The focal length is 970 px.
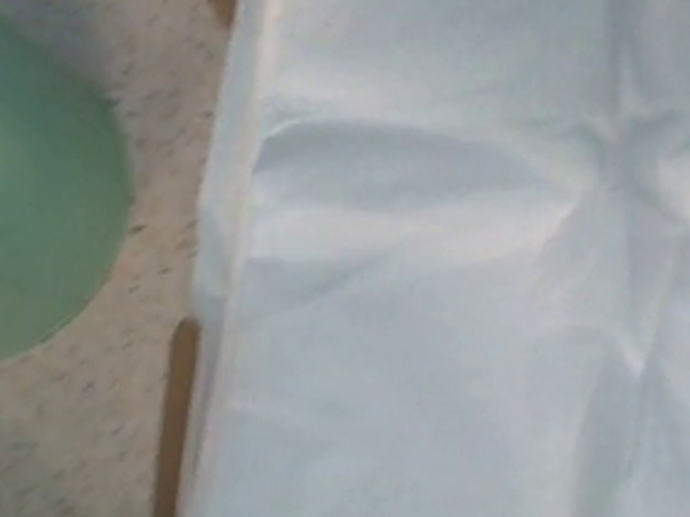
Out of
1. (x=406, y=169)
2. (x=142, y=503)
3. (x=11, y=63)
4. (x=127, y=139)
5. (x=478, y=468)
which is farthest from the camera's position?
(x=127, y=139)

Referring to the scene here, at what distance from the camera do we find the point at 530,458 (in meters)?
0.217

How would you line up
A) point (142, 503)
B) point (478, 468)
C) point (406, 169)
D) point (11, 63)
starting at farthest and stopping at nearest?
point (142, 503) → point (11, 63) → point (406, 169) → point (478, 468)

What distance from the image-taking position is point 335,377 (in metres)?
0.235

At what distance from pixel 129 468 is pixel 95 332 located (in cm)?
4.6

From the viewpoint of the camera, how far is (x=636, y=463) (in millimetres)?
208

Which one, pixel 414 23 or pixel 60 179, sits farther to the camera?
pixel 60 179

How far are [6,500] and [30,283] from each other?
75 mm

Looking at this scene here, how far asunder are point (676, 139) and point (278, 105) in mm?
100

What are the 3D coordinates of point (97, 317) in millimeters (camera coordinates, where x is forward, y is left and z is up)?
(312, 80, -19)

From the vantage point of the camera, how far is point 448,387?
0.746 feet

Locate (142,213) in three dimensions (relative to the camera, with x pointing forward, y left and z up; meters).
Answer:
(0.317, 0.066, 0.014)

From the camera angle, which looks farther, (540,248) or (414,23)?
(414,23)

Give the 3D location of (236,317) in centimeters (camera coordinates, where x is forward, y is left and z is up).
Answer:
(24.7, 2.8, -1.5)

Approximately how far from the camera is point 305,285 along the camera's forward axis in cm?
24.5

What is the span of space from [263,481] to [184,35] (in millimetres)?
164

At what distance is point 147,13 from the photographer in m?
0.336

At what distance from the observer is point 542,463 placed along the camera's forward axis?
215 mm

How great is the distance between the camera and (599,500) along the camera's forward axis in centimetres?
20.8

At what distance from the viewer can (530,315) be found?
22.6 cm

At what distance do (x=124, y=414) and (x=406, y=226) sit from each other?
0.117 metres

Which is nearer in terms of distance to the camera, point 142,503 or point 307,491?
point 307,491
